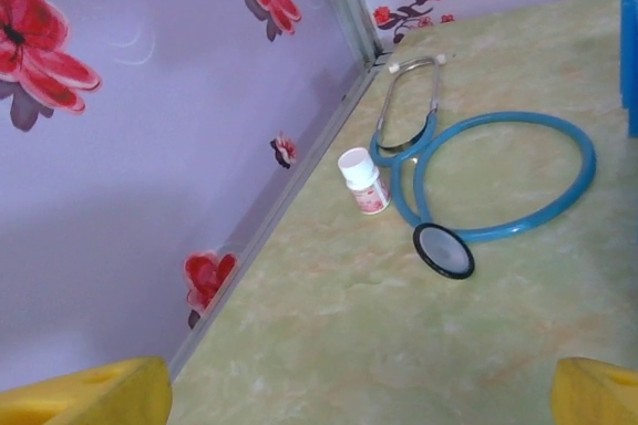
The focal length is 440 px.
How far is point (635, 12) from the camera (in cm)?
24.9
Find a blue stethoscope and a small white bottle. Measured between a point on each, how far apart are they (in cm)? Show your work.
Blue stethoscope: pixel (441, 247), depth ≈ 28.7 cm
Small white bottle: pixel (356, 164), depth ≈ 33.3 cm
Offset in the image plane ≈ 8.2 cm
Depth offset = 33.3 - 28.7 = 4.6 cm
Total distance = sqrt(offset in the image plane^2 + depth offset^2) = sqrt(8.2^2 + 4.6^2) = 9.4 cm
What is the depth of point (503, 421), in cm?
21.7
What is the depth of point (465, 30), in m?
0.532
